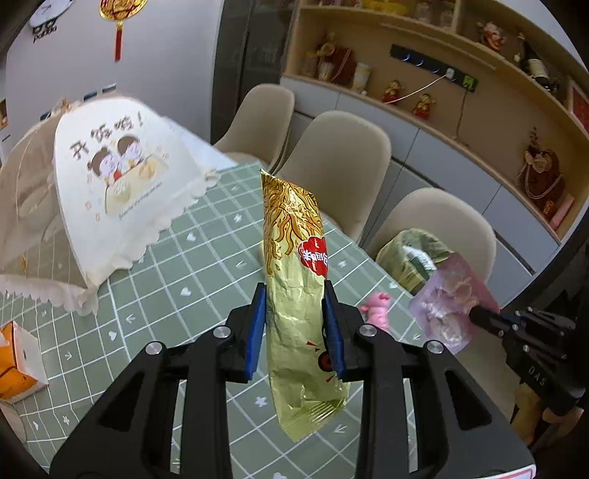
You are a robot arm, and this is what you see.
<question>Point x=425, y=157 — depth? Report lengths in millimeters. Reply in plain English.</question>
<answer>Estimated at 789 millimetres.</answer>
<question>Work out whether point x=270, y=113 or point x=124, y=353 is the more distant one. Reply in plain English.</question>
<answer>Point x=270, y=113 is the more distant one.</answer>
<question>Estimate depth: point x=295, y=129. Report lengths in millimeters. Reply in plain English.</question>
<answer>1168 millimetres or so.</answer>
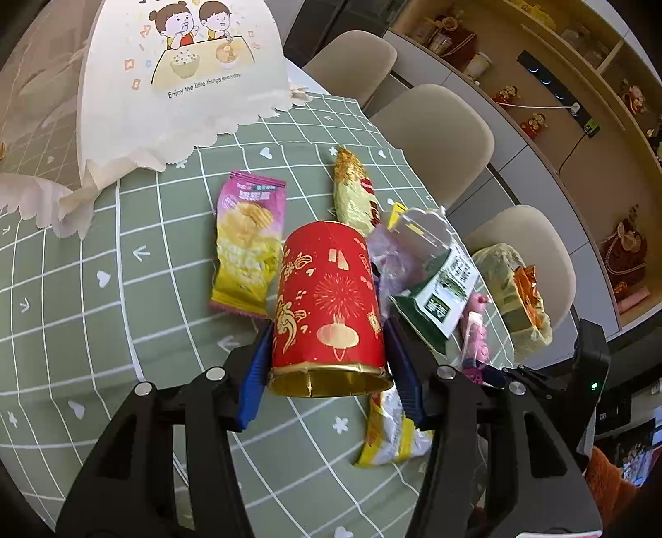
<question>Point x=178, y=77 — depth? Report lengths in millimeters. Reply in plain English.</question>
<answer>Estimated at 181 millimetres.</answer>
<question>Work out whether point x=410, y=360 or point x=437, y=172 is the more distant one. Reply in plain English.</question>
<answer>Point x=437, y=172 is the more distant one.</answer>
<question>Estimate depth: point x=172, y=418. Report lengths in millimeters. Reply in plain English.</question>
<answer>62 millimetres or so.</answer>
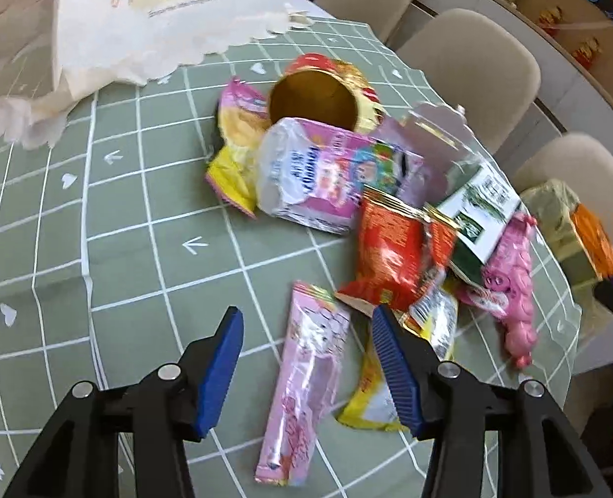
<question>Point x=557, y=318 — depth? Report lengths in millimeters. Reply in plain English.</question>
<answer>Estimated at 237 millimetres.</answer>
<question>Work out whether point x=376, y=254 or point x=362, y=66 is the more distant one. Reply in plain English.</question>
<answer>Point x=362, y=66 is the more distant one.</answer>
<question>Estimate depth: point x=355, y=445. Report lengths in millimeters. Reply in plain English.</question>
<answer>148 millimetres or so.</answer>
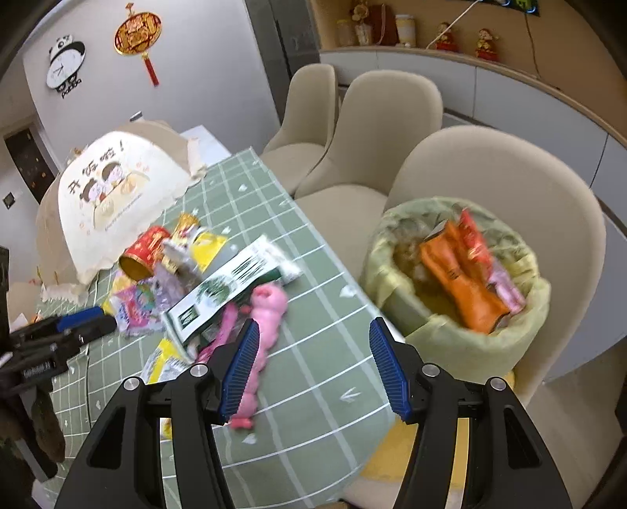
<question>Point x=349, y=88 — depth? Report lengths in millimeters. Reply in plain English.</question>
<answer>Estimated at 688 millimetres.</answer>
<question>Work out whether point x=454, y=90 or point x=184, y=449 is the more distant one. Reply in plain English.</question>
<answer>Point x=454, y=90 is the more distant one.</answer>
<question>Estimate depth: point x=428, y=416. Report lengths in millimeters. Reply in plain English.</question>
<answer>52 millimetres or so.</answer>
